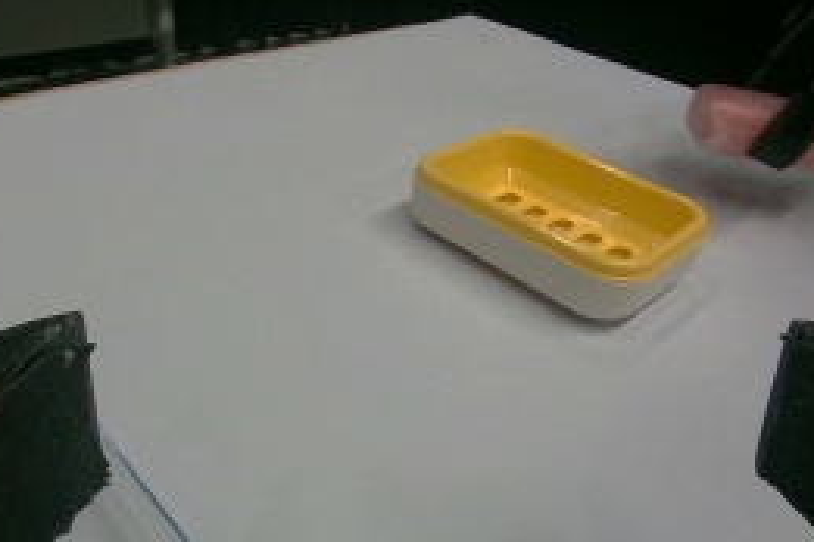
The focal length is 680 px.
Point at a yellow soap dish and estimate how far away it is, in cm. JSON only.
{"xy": [591, 219], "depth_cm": 35.7}
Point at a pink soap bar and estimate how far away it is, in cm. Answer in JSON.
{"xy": [731, 113], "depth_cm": 37.1}
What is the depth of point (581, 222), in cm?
35.4
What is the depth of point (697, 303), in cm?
32.4
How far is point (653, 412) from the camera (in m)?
0.26
